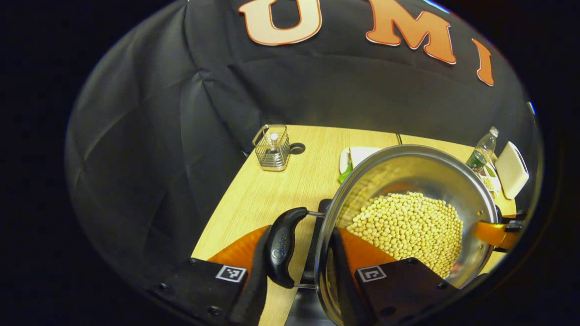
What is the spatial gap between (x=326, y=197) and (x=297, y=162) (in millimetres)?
153

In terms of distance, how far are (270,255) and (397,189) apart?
201mm

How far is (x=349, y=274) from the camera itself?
6.4 centimetres

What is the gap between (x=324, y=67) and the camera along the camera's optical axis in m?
0.432

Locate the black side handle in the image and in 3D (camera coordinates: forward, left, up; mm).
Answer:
(280, 246), at (107, 8, -73)

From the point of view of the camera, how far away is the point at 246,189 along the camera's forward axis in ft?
1.315

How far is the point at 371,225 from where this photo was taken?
163 millimetres

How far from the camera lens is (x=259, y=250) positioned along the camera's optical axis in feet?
0.325

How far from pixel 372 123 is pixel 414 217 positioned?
47.8 centimetres

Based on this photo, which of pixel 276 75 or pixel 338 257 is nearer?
pixel 338 257

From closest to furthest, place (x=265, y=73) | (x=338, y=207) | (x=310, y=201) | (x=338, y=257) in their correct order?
(x=338, y=257) → (x=338, y=207) → (x=310, y=201) → (x=265, y=73)

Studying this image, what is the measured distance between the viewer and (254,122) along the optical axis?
67.5 cm

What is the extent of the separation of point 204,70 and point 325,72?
1.586ft

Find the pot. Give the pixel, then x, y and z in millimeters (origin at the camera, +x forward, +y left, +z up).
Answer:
[410,218], at (158, -164, -89)

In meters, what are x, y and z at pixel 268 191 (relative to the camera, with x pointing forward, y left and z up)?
(0.388, 0.056, -0.083)

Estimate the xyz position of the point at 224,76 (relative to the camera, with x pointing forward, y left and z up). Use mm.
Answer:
(510, 272, 395)

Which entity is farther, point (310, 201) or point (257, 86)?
point (257, 86)

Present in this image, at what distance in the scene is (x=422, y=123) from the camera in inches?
17.35

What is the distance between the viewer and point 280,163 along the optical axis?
418 mm
